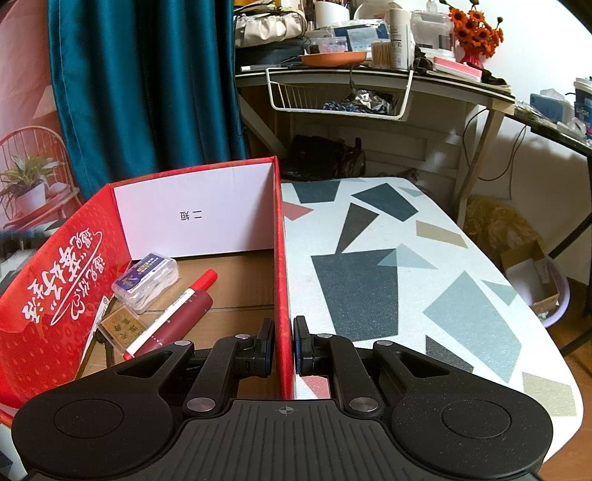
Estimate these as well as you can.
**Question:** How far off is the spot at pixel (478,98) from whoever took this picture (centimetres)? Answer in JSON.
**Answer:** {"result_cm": 38.6}

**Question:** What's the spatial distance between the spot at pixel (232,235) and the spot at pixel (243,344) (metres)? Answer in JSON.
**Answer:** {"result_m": 0.268}

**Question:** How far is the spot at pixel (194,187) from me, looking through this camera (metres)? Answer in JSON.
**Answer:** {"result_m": 0.318}

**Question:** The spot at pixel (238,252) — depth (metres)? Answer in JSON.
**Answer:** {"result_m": 0.371}

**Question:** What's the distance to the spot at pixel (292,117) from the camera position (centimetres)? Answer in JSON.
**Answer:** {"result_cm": 113.2}

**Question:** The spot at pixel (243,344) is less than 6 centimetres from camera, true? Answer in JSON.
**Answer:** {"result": false}

